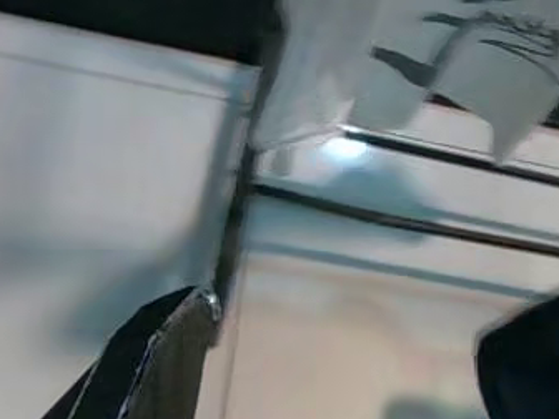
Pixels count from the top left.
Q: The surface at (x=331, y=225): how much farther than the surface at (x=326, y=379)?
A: 114 millimeters
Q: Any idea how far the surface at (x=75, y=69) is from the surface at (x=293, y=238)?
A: 375 millimeters
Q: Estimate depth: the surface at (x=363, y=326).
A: 787 millimeters
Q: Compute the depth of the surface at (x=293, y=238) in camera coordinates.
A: 839 millimeters
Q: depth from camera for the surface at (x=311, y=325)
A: 778 millimeters
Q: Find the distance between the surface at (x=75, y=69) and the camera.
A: 940 millimeters
